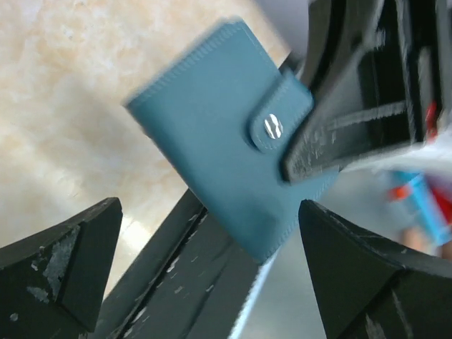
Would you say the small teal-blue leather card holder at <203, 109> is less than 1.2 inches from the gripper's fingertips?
no
